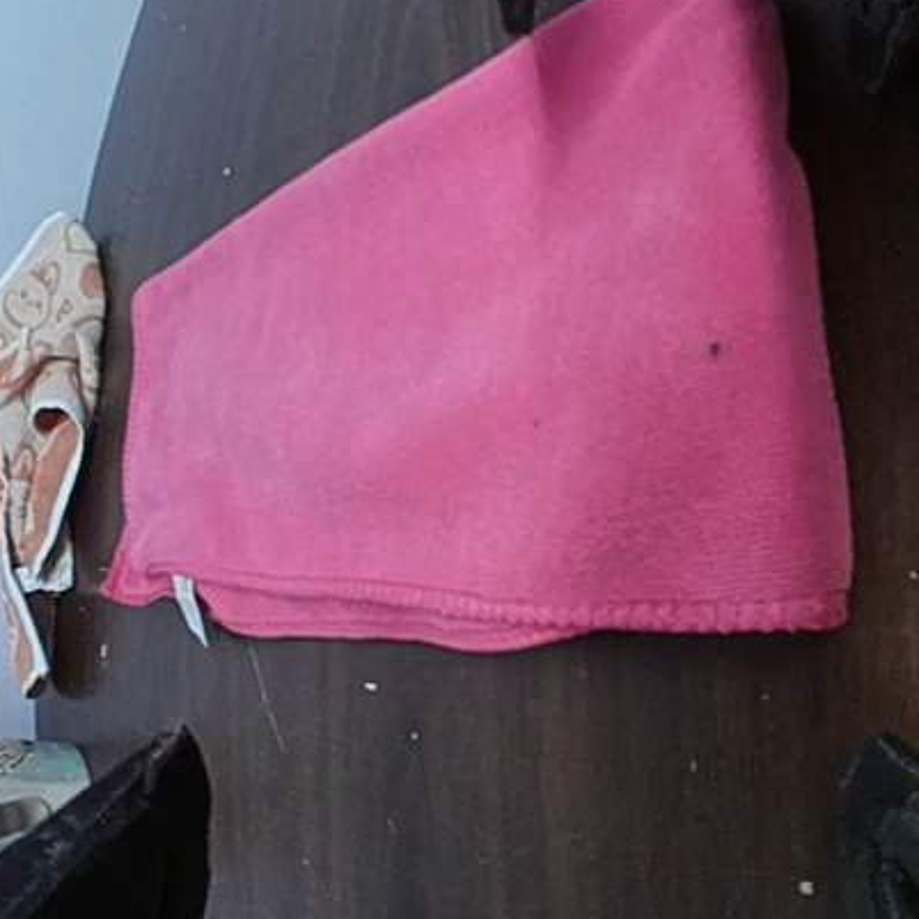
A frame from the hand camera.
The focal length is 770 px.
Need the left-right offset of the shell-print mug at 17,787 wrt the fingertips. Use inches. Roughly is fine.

10 in to the left

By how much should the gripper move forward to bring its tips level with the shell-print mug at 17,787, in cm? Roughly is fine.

13 cm

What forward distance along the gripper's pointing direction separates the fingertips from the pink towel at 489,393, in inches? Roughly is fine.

3 in

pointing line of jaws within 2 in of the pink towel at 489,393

yes

